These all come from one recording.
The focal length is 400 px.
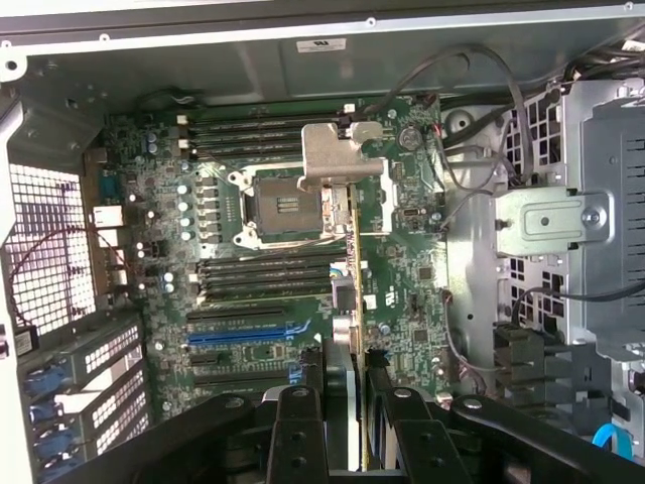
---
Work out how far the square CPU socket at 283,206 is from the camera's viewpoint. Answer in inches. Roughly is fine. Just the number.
14
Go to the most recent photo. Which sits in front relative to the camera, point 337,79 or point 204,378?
point 337,79
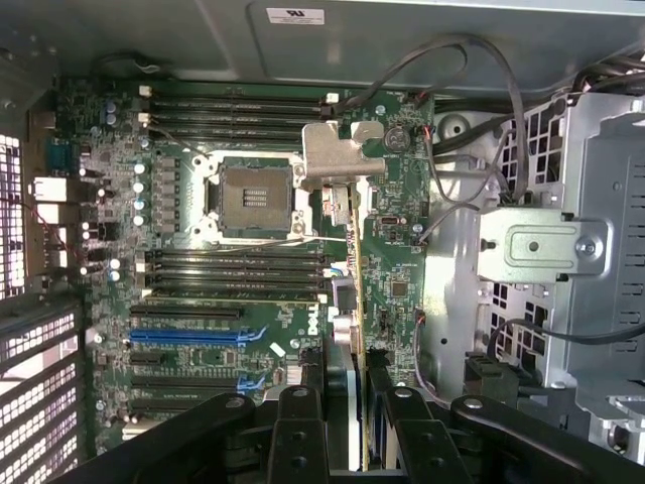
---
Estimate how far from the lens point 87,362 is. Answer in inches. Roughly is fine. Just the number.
13
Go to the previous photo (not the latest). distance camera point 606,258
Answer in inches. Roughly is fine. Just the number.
11
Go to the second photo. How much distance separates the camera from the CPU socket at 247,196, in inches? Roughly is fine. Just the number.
13
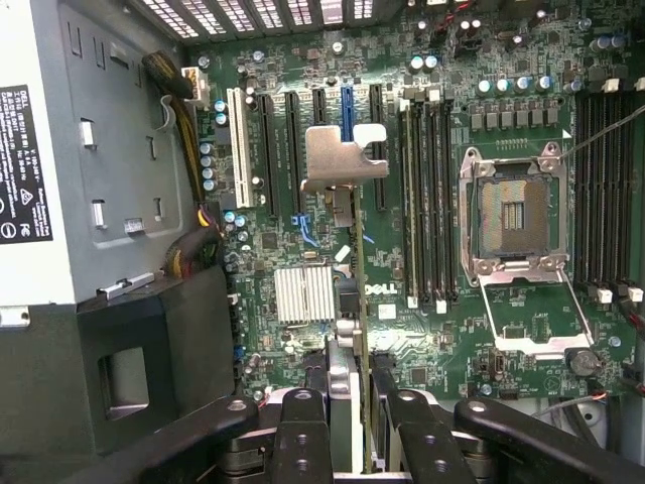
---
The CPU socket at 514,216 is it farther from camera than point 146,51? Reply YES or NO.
YES
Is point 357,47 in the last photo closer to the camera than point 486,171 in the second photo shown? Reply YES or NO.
YES
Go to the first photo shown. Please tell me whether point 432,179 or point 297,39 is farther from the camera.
point 432,179
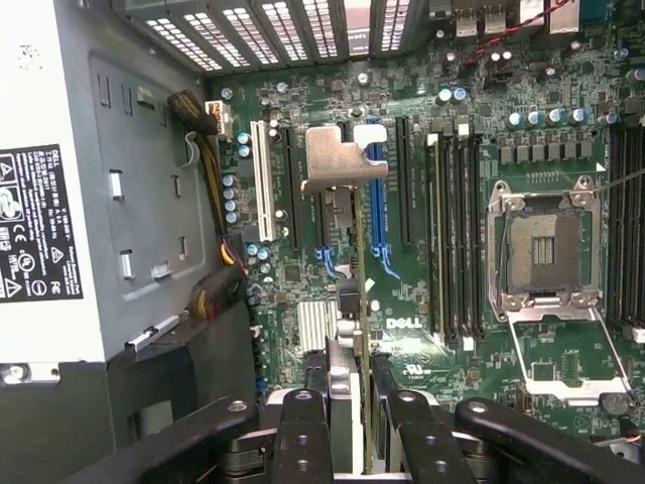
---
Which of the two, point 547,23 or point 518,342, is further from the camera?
point 518,342
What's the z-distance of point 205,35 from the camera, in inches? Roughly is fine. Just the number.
9
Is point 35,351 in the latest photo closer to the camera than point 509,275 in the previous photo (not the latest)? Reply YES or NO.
YES
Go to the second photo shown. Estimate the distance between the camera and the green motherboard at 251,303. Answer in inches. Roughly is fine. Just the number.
13
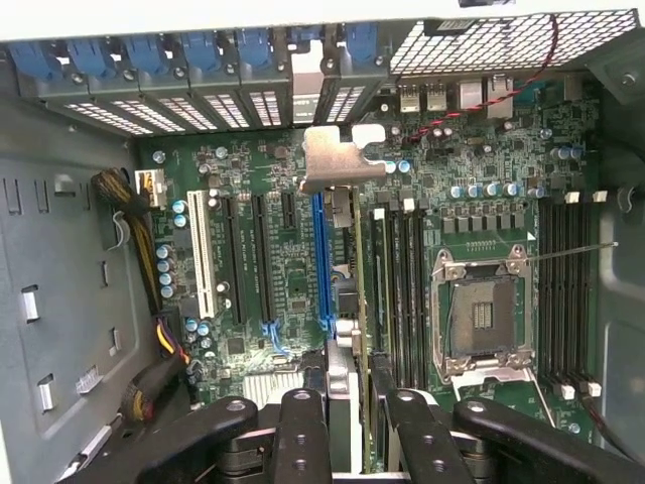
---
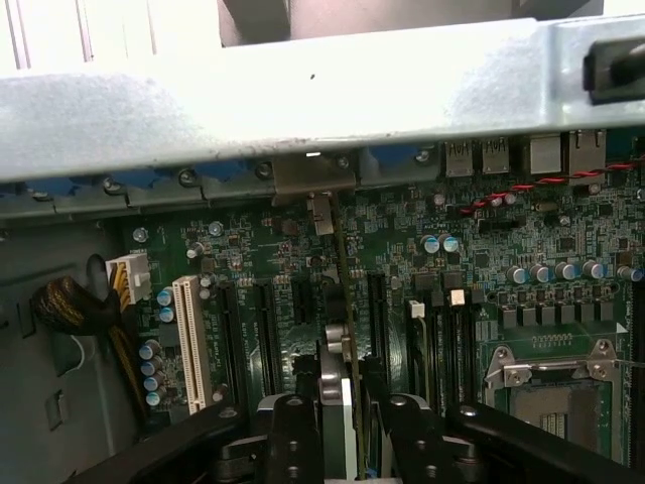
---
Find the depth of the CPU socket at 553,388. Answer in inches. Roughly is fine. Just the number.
9
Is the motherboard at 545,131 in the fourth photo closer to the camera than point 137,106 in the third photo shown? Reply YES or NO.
NO
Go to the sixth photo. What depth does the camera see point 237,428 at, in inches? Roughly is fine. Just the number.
4
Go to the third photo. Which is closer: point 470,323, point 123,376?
point 123,376
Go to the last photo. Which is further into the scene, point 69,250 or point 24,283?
point 69,250
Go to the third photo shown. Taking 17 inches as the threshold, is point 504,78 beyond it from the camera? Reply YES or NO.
NO
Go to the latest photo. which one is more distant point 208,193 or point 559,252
point 559,252
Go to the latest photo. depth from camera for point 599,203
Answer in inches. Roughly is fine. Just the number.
8
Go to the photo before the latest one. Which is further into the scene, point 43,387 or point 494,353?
point 494,353
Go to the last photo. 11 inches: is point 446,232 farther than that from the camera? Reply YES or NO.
NO
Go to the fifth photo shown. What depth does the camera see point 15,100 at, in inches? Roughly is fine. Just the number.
6
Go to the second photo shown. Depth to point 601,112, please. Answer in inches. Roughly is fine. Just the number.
10
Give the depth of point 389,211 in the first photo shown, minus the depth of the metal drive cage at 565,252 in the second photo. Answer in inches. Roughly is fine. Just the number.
2
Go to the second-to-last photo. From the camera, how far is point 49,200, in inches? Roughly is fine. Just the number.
7
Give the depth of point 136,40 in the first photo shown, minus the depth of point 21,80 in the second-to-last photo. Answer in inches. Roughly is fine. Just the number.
2
